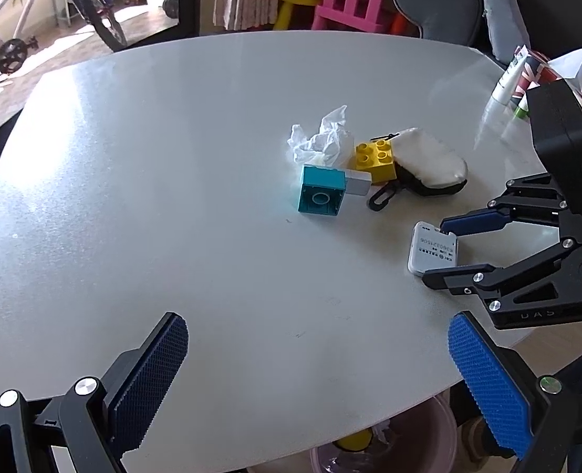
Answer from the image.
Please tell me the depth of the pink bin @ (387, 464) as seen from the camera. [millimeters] approx. 456 millimeters
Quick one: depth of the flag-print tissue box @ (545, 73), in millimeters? approx. 347 millimeters
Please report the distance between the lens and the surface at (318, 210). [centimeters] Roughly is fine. approx. 25 centimeters
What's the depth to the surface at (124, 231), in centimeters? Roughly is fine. approx. 23 centimeters
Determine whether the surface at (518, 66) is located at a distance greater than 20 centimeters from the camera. yep
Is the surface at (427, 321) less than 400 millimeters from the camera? yep
